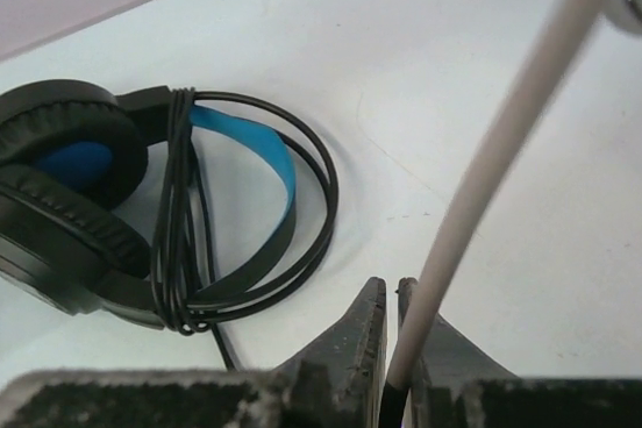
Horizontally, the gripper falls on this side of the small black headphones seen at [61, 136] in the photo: right
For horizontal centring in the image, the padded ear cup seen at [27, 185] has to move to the right.
